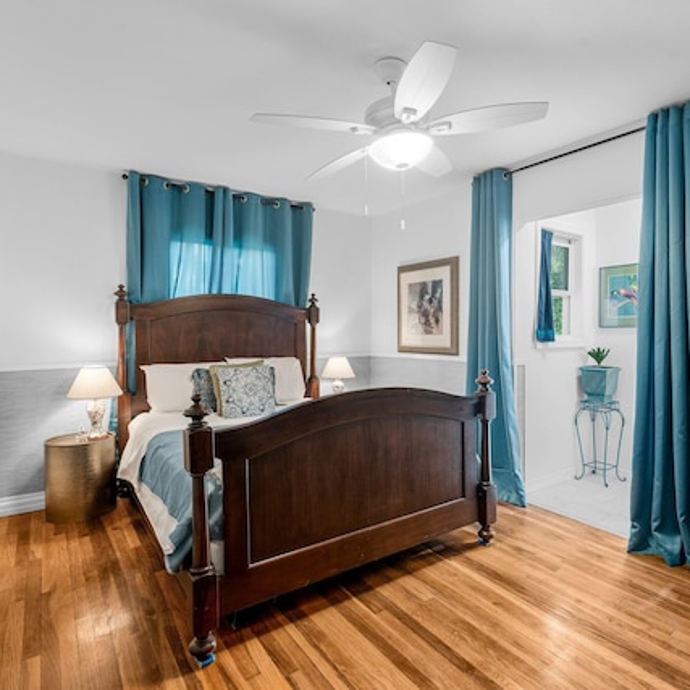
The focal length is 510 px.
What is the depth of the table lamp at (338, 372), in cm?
469.3
